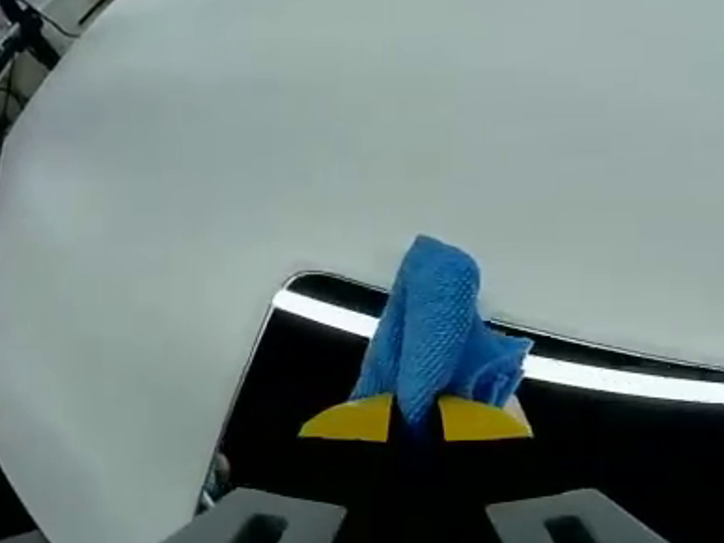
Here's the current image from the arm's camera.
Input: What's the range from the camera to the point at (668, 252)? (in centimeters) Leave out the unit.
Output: 12.8
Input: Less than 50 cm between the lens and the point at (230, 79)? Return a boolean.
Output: True
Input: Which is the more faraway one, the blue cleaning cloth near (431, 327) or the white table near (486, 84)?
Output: white table
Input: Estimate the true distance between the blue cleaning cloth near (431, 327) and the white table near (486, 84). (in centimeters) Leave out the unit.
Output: 14.3
